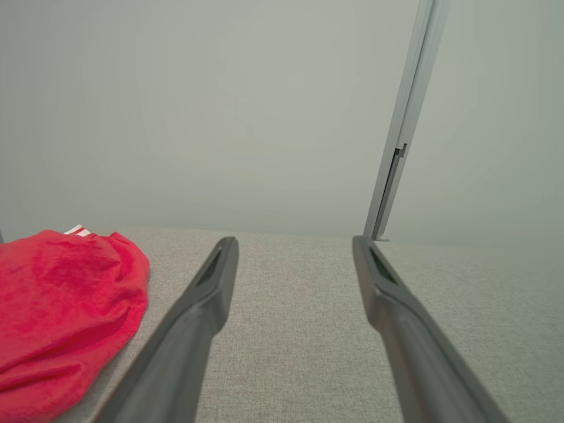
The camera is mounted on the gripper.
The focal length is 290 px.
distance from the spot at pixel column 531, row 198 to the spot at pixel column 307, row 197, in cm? 64.5 cm
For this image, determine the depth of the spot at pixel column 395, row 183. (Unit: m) 0.745 m
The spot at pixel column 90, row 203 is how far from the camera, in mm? 711 mm
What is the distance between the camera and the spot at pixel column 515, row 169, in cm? 72.9 cm
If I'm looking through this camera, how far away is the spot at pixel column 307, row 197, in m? 0.734 m
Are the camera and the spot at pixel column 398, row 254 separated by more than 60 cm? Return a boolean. false
